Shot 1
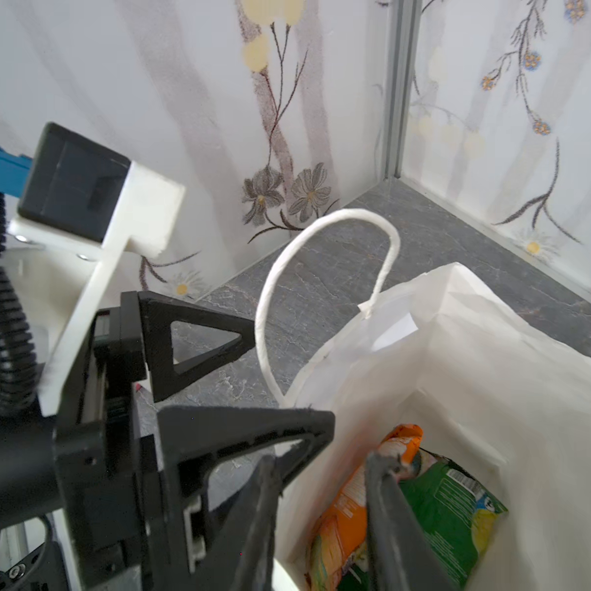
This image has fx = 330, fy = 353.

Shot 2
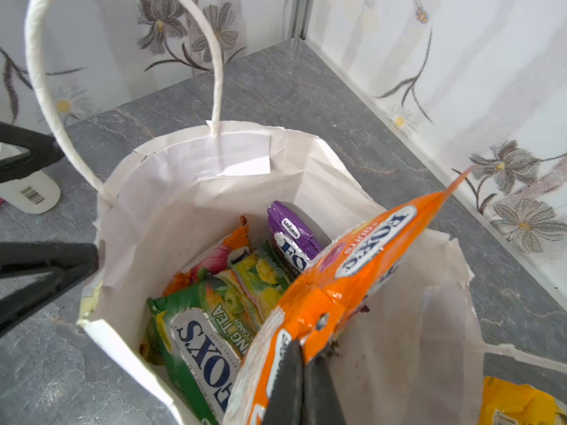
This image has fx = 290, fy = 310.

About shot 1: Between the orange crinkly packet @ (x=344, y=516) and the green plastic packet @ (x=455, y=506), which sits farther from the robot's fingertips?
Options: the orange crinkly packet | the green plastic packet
the green plastic packet
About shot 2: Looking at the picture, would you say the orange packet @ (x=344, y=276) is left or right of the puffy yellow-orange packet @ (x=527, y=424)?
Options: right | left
left
